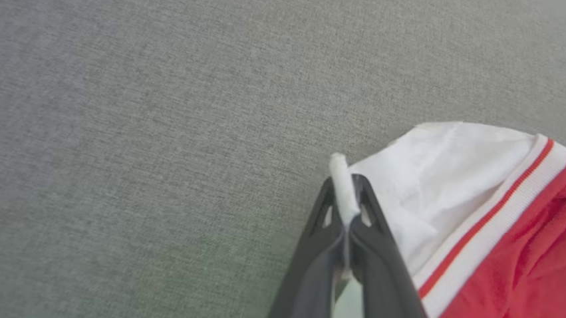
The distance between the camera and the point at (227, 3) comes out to 7.6 inches.
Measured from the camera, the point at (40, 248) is 5.3 inches away.
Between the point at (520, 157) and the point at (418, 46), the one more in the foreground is the point at (520, 157).
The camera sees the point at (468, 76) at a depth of 7.5 inches.
